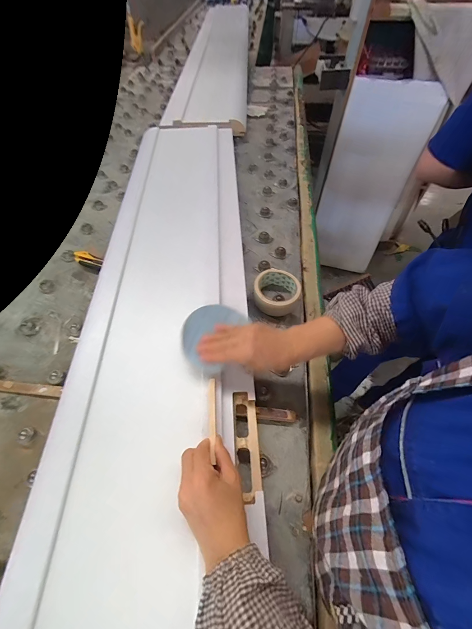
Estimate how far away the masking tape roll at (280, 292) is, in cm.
55.2
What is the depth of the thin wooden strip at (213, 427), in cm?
37.4
